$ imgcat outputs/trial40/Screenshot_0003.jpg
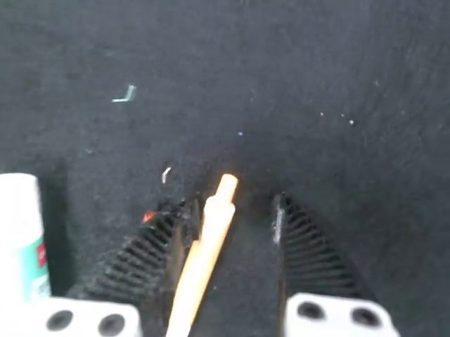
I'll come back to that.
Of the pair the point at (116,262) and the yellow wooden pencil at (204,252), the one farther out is the yellow wooden pencil at (204,252).
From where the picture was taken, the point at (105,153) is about 11.6 cm away.
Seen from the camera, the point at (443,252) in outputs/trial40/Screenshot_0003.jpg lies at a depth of 12.6 cm.
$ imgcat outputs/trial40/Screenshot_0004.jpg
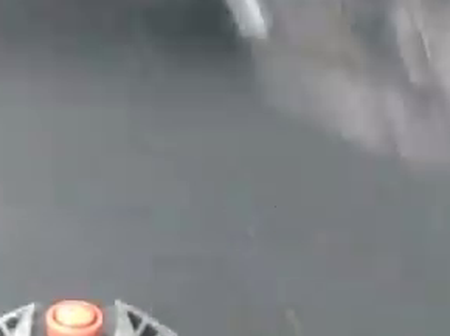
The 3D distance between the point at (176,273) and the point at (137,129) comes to 11.4 cm.
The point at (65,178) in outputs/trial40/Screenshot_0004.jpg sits 46.0 cm from the camera.
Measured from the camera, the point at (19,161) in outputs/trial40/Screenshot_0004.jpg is 46.3 cm away.
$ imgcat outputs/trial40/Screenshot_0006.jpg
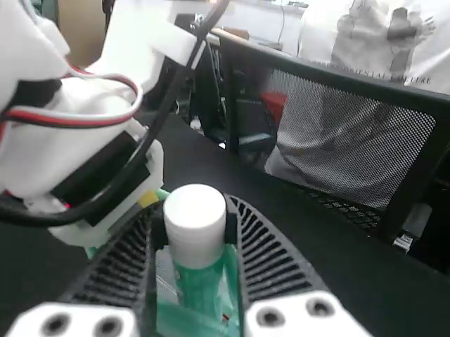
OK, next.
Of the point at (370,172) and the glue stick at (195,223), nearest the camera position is the glue stick at (195,223).
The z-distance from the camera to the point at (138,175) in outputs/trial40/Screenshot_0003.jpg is 11.8 cm.
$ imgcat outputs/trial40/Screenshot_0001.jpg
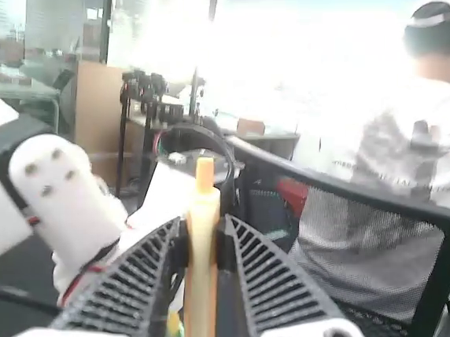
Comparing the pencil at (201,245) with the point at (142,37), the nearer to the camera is the pencil at (201,245).
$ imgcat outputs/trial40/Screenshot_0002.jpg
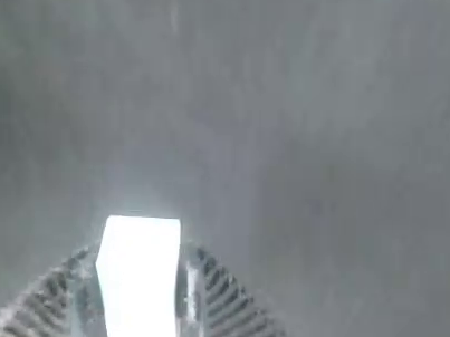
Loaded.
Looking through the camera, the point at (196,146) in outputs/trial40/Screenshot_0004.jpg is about 48.9 cm away.
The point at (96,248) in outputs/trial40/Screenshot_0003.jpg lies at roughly 12.7 cm from the camera.
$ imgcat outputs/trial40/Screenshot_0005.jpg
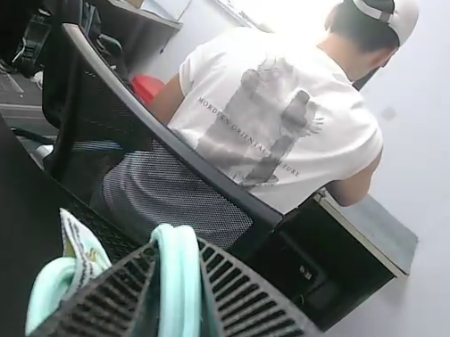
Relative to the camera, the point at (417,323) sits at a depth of 164.3 cm.
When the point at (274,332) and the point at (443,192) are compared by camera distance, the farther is the point at (443,192).
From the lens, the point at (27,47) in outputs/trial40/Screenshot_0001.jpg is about 264.9 cm away.
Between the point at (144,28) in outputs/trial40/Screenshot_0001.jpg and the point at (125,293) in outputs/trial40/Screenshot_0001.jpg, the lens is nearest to the point at (125,293) in outputs/trial40/Screenshot_0001.jpg.
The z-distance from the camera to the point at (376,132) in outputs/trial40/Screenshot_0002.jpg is 25.4 cm.
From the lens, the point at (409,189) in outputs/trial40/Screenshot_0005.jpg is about 173.3 cm away.
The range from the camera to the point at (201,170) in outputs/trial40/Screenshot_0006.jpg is 55.7 cm.
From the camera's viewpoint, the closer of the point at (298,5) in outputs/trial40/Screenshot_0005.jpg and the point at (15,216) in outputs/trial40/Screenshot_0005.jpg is the point at (15,216) in outputs/trial40/Screenshot_0005.jpg.
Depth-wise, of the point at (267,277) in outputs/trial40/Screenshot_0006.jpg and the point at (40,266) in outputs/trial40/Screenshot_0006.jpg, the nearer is the point at (267,277) in outputs/trial40/Screenshot_0006.jpg.
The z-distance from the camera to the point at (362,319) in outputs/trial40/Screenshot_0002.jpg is 26.1 cm.
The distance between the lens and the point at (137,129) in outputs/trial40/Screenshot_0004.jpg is 49.1 cm.
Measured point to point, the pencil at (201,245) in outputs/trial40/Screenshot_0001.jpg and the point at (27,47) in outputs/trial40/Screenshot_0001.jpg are 304.6 cm apart.
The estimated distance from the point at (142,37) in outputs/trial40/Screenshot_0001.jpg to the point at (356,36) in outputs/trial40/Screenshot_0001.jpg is 162.1 cm.
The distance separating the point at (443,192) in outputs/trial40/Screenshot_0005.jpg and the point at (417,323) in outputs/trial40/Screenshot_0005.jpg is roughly 53.7 cm.
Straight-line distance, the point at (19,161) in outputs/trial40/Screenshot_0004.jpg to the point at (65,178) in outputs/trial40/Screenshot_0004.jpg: 3.5 cm.
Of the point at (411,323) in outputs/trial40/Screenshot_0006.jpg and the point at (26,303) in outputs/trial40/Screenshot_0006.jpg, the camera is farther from the point at (411,323) in outputs/trial40/Screenshot_0006.jpg.
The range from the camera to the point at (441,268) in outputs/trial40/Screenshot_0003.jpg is 12.9 cm.
